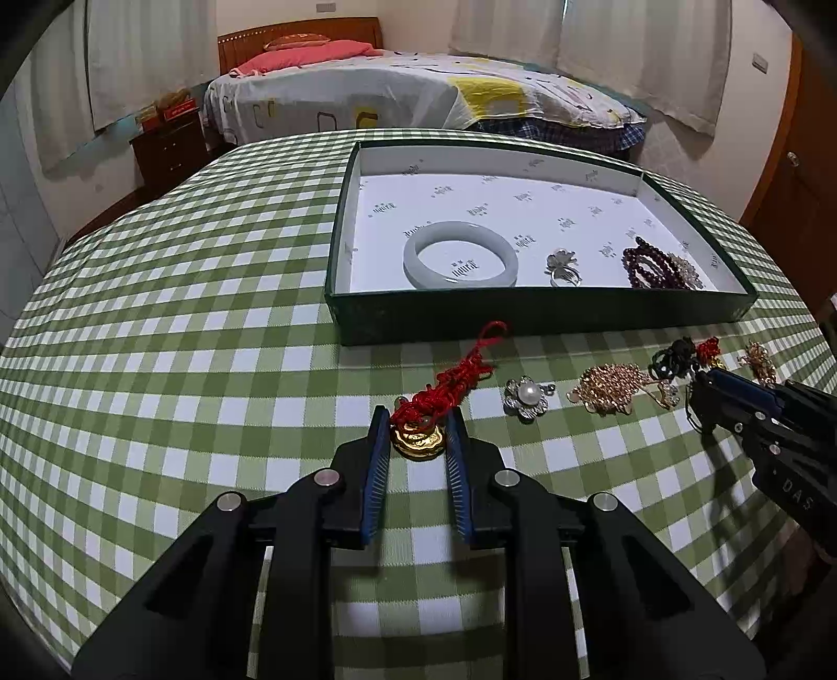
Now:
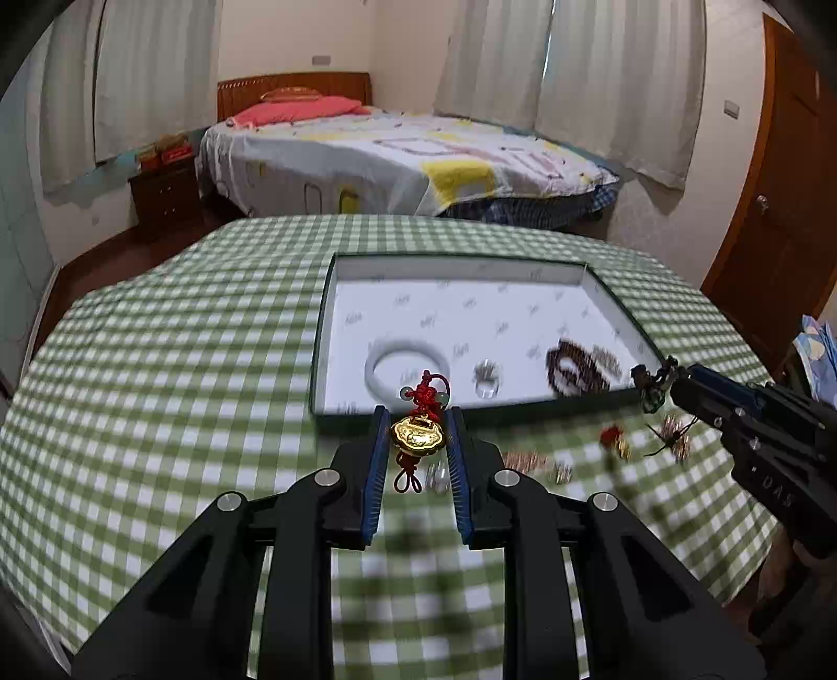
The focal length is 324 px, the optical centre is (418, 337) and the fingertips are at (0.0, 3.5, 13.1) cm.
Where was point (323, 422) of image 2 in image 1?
[348, 315]
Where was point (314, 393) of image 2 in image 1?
[334, 277]
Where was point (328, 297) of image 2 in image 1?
[351, 184]
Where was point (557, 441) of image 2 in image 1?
[654, 352]
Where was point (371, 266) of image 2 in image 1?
[402, 156]
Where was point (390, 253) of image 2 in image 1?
[425, 140]
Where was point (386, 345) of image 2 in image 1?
[430, 231]
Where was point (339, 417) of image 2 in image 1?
[371, 302]
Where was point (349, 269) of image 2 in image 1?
[375, 160]
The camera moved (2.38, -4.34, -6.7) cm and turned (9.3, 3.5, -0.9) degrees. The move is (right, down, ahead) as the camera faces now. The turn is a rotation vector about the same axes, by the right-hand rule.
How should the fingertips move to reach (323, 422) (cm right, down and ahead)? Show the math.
Match in image 1: (348, 315)
Lens distortion: too large to triangulate
Depth by eye ≈ 20.0 cm
Right of the camera ≈ -6.2 cm
Down from the camera ≈ 5.5 cm
Offset = (right, down, depth) − fingertips = (-6.2, 5.5, 20.0) − (0.0, 3.5, 13.1) = (-6.2, 2.0, 6.9) cm
Would closing now pinch that exact spot? no
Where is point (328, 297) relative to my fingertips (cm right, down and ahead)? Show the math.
Match in image 1: (351, 184)
Lens distortion: too large to triangulate
Depth by eye ≈ 29.7 cm
Right of the camera ≈ -8.5 cm
Down from the camera ≈ -3.8 cm
Offset = (right, down, depth) − fingertips = (-8.5, -3.8, 29.7) − (0.0, 3.5, 13.1) = (-8.5, -7.3, 16.6) cm
Would closing now pinch that exact spot? no
